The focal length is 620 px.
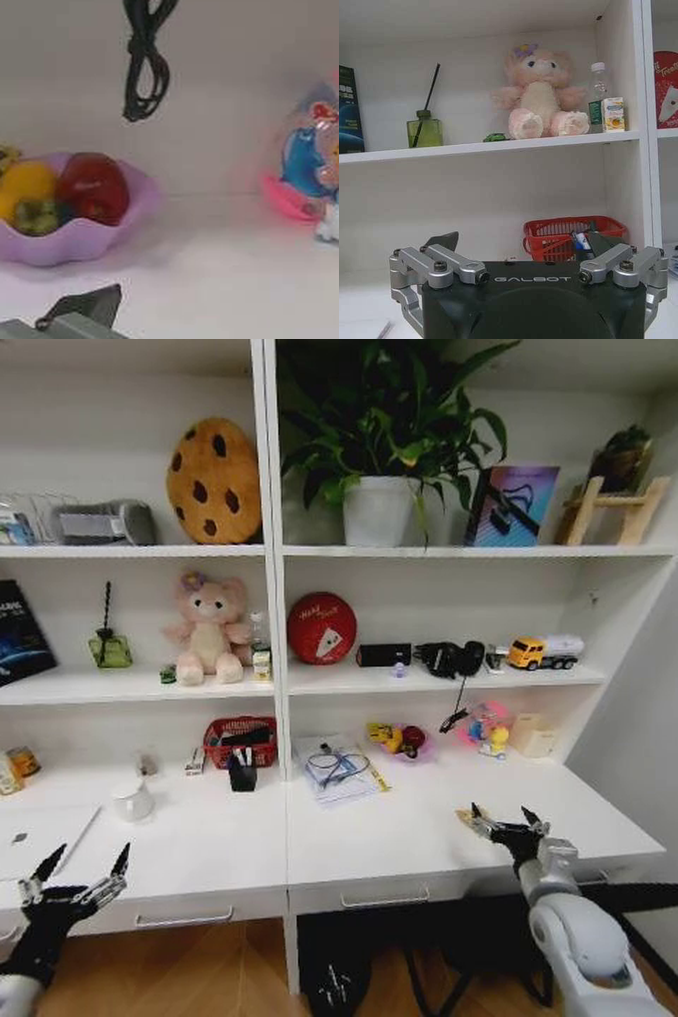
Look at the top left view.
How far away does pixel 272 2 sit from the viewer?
0.716m

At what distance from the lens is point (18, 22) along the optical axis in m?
0.679

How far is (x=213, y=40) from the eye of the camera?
721mm

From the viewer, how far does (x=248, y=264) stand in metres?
0.600

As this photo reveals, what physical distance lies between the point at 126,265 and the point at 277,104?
29.7 cm

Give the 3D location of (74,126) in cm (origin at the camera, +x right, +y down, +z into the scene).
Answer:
(-10.8, -5.0, 72.6)

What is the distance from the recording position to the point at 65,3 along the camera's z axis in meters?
0.680

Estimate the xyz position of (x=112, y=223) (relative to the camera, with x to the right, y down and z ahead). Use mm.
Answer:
(-56, 54, 632)

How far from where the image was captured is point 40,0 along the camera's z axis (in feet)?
2.214

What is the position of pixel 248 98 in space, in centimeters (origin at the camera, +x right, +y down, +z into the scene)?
(9.9, -8.8, 75.1)

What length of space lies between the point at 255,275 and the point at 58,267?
183mm

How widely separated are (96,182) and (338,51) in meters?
0.347

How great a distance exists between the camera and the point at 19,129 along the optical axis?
2.353 ft

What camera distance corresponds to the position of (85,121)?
727mm

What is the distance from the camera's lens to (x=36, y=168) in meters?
0.662

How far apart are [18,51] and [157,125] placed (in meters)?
0.177

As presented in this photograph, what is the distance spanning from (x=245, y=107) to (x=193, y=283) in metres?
0.272
